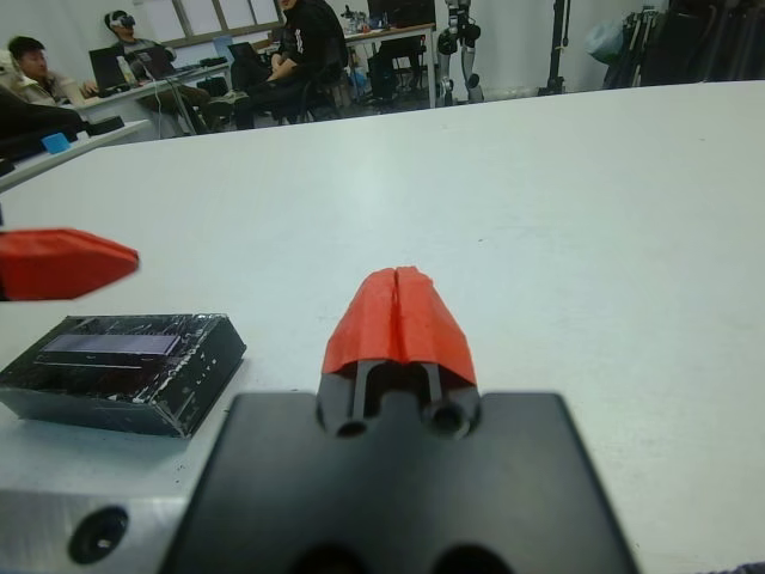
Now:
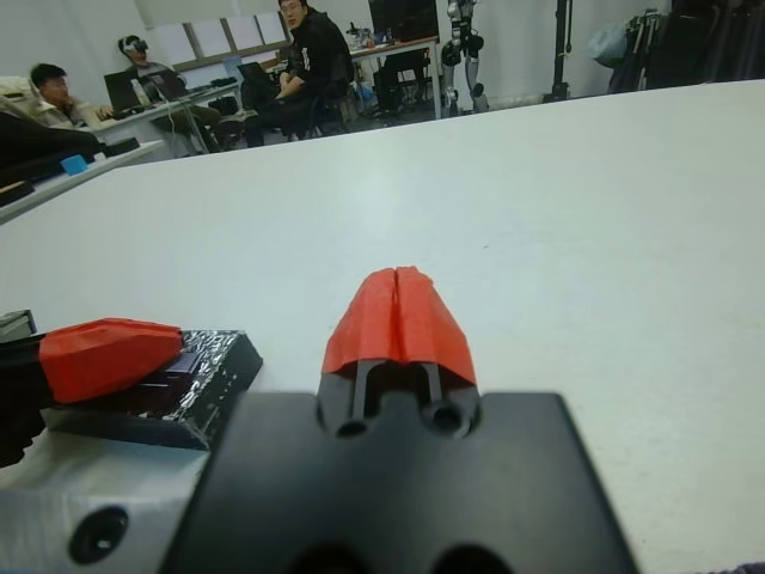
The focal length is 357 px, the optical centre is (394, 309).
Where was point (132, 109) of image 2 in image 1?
[117, 87]
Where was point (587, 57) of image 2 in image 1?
[583, 52]
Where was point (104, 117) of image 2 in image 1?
[88, 94]
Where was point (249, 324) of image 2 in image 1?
[236, 313]
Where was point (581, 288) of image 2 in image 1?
[577, 285]
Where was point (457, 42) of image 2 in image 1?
[453, 30]
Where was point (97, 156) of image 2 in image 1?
[80, 134]
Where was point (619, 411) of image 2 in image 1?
[614, 411]
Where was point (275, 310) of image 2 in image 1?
[263, 299]
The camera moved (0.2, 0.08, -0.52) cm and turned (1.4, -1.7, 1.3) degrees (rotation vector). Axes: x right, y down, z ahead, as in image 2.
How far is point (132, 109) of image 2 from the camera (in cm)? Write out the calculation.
Same point in image 1: (117, 87)
Lens distortion: small
With the camera's turn undone = (117, 87) rotated by (-1.4, 1.7, -1.3) degrees = (133, 110)
Parallax in x = 133 - 132 = 1 px, too small to triangulate
Depth: about 192.8 cm
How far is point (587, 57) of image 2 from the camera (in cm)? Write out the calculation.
Same point in image 1: (583, 52)
Lens distortion: small
With the camera's turn undone = (583, 52) rotated by (-1.4, 1.7, -1.3) degrees = (588, 57)
Parallax in x = 588 - 587 = 1 px, too small to triangulate
Depth: about 226.5 cm
